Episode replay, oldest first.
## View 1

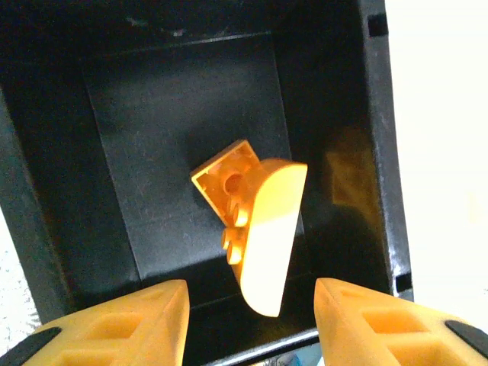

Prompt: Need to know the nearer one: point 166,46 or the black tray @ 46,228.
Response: The black tray @ 46,228.

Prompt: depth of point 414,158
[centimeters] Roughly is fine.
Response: That's 19cm.

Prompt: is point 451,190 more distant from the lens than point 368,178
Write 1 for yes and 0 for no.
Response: 1

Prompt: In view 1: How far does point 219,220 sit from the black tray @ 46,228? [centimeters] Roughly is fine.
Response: roughly 10cm

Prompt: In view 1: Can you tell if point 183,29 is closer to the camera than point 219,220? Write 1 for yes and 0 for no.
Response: 1

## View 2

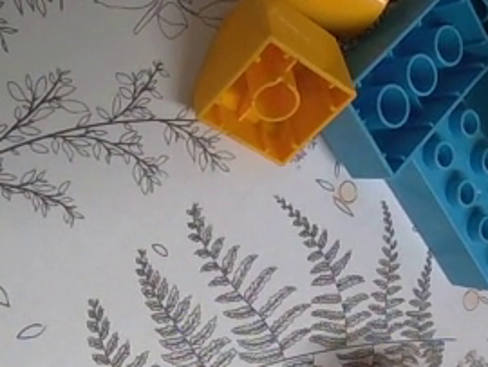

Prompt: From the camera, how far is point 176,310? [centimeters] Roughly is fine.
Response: Estimated at 20cm.

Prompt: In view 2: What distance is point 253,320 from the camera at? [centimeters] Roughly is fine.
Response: Looks like 21cm.

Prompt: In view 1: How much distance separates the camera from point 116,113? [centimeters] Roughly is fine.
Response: Estimated at 15cm.

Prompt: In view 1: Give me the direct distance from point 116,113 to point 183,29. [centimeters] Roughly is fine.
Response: 5cm or so.

